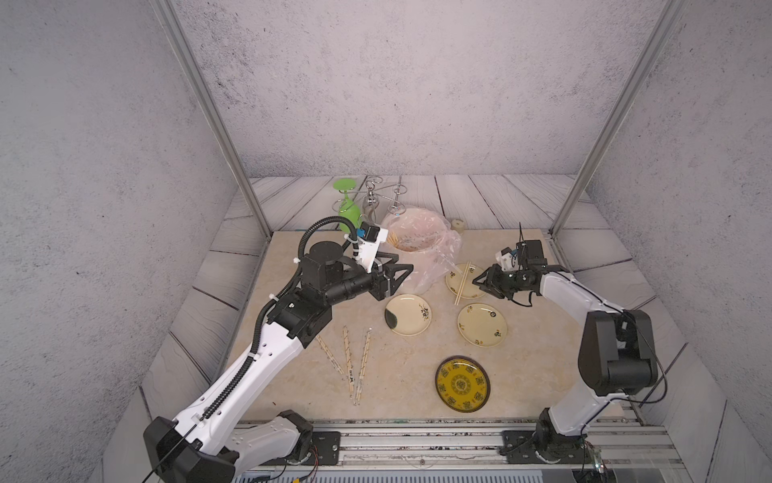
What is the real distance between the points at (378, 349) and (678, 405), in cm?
70.6
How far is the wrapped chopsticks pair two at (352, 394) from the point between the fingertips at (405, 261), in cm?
42.9
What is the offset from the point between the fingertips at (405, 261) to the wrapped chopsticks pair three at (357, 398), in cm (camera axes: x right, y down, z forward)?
-12.6, 37.4, 16.6
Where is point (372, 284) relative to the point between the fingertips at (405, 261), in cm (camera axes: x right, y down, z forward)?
-6.8, 4.2, -6.5
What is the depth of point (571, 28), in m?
0.759
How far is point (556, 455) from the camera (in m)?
0.684
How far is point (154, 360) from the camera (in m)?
0.683
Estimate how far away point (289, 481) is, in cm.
70.6
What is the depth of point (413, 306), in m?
1.001
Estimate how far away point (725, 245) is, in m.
0.623
